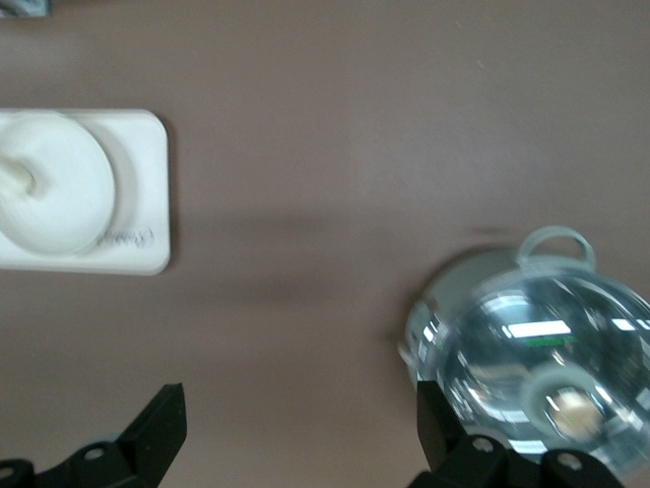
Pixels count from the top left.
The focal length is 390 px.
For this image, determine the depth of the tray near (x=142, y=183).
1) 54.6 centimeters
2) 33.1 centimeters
1)
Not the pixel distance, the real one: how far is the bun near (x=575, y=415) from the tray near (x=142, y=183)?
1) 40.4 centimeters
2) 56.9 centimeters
2)
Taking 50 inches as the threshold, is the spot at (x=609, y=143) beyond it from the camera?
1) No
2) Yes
1)
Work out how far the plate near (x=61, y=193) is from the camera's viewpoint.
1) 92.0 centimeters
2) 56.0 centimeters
2)
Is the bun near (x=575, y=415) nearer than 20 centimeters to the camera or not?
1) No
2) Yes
1)
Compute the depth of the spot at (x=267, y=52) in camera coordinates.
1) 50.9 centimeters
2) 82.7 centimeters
1)
